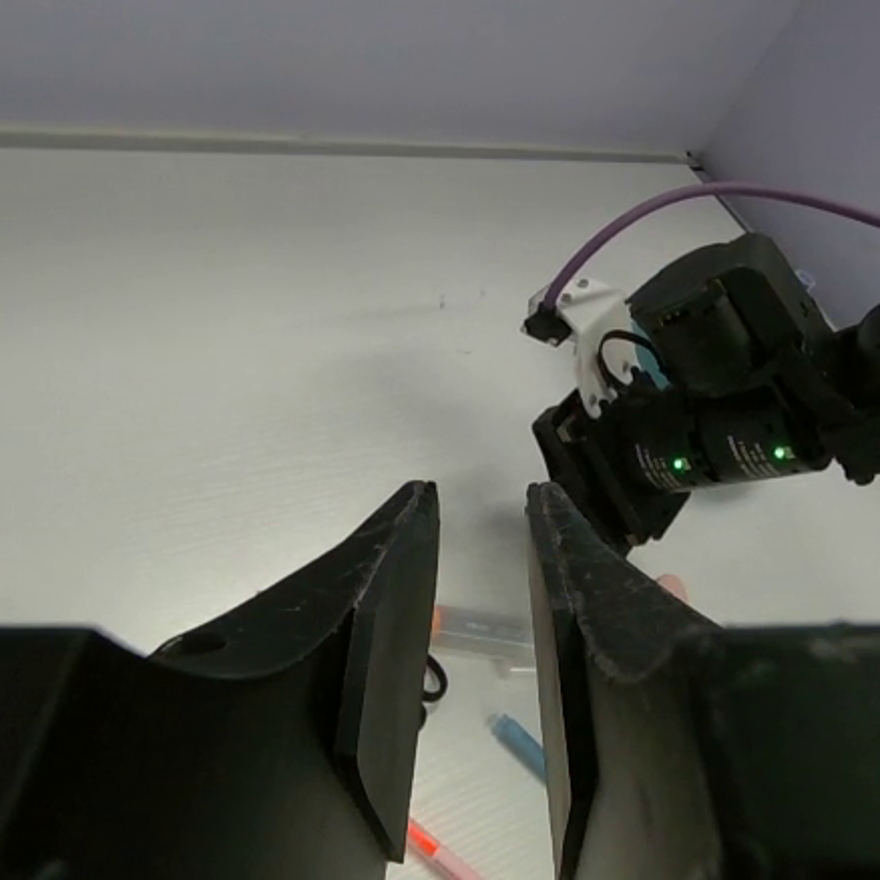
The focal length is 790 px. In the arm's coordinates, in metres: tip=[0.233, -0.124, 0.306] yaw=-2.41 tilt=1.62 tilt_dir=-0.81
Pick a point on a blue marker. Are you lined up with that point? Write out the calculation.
Blue marker: at (507, 728)
Spot straight below the gripper: (258, 853)
Error right in the image: about 0.120 m
Error up in the image: about 0.072 m
Image right, in the arm's axes = (cos(yaw), sin(yaw)) = (cos(-2.41), sin(-2.41)) = (-0.744, -0.668)
Image up, in the arm's axes = (-sin(yaw), cos(yaw)) = (0.668, -0.744)
Move = error right * image right + error up * image up = 0.120 * (-0.744, -0.668) + 0.072 * (0.668, -0.744) = (-0.041, -0.134) m
Goal = tip + move = (0.233, -0.124) + (-0.041, -0.134) = (0.192, -0.258) m
Distance to move = sqrt((-0.041)^2 + (-0.134)^2) = 0.140 m
Lined up (within 0.02 m)? 0.140 >= 0.02, so no
